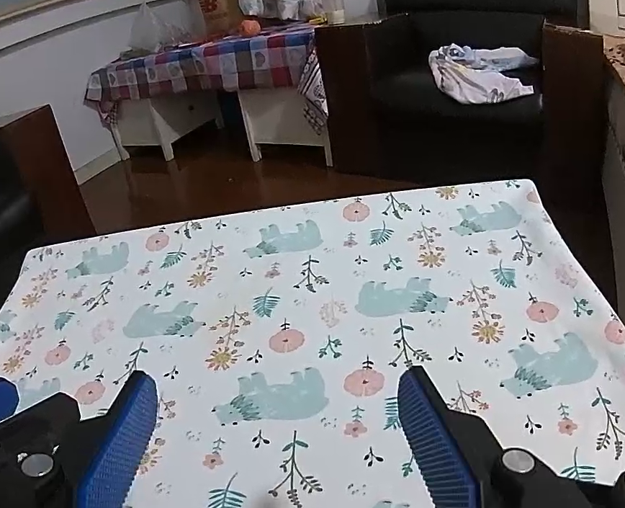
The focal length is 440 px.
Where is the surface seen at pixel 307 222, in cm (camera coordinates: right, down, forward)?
(-0.5, -2.8, 39.4)

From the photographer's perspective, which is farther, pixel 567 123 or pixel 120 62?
pixel 120 62

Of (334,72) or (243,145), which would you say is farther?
(243,145)

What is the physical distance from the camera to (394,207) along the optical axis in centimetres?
39.0

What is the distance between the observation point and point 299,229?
1.280 ft

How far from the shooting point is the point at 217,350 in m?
0.289

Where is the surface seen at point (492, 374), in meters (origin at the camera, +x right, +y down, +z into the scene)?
(0.106, 0.070, 0.239)

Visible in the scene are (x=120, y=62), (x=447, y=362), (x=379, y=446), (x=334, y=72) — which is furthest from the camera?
(x=120, y=62)

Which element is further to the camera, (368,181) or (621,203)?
(368,181)

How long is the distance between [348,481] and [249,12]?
187.0 centimetres

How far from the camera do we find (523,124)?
1.125 metres

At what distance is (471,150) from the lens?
1284 millimetres

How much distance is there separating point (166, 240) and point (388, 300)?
21.8cm

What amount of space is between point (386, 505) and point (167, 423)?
137mm

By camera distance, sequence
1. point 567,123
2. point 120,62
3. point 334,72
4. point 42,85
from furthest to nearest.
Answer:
1. point 120,62
2. point 42,85
3. point 334,72
4. point 567,123

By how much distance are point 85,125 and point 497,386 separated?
2314 mm

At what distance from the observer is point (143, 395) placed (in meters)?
0.106

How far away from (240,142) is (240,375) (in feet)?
6.411

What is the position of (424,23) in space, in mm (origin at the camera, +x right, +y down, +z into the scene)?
(454, -906, 1547)

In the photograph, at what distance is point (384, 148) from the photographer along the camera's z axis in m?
1.458

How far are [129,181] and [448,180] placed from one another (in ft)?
4.671

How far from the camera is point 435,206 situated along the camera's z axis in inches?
15.21

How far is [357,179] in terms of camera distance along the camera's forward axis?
1.580m
